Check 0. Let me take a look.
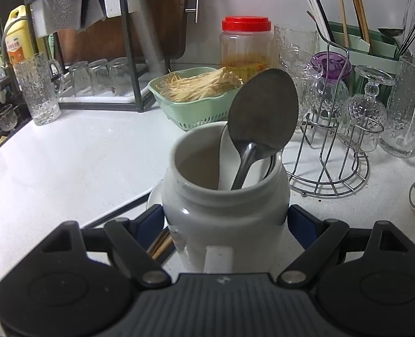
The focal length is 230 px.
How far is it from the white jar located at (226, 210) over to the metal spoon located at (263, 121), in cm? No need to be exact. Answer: 5 centimetres.
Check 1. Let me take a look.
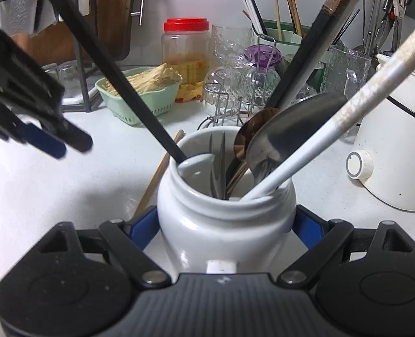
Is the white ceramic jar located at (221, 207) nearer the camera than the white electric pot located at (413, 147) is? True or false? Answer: True.
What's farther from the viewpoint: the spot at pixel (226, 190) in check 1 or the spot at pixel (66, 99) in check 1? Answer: The spot at pixel (66, 99) in check 1.
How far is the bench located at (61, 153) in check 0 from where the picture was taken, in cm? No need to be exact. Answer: 35 centimetres.
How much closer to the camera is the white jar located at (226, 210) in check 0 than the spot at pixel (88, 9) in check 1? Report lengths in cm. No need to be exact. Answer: 24 centimetres.
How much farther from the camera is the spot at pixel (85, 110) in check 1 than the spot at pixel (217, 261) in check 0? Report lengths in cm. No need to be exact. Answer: 31 centimetres.
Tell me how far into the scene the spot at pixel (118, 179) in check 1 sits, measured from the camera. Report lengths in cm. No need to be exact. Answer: 28 centimetres.
